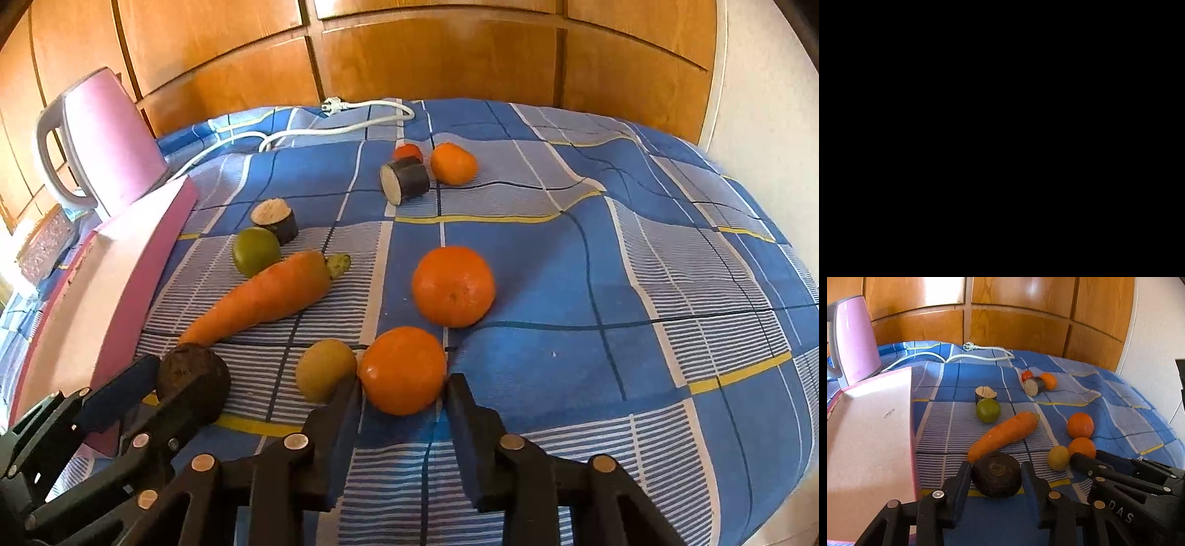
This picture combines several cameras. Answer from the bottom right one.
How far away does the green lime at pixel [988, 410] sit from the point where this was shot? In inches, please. The depth is 7.7 in.
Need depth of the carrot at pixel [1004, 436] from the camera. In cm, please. It's roughly 16.6 cm from the lens.
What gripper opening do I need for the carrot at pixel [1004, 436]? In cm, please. 2.5 cm
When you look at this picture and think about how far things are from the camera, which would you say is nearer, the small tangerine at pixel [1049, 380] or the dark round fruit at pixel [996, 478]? It's the dark round fruit.
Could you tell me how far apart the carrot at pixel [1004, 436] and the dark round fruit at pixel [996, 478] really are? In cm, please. 5.7 cm or so.
